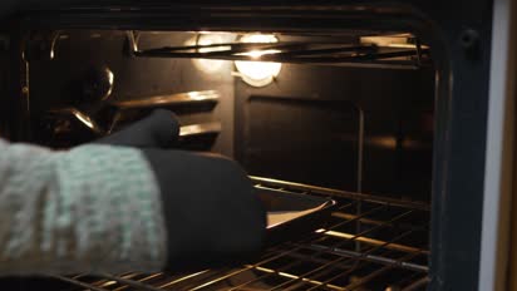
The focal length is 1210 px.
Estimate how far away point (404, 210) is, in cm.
194.6
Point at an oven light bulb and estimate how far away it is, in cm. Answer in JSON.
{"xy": [255, 67], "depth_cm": 208.2}
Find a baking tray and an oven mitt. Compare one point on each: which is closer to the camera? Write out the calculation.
Baking tray: pixel (293, 213), depth ≈ 160.8 cm
Oven mitt: pixel (198, 198), depth ≈ 128.1 cm
Compare the depths: 128.1 < 160.8
Closer: oven mitt
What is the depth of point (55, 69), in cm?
185.2
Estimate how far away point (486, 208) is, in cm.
135.9
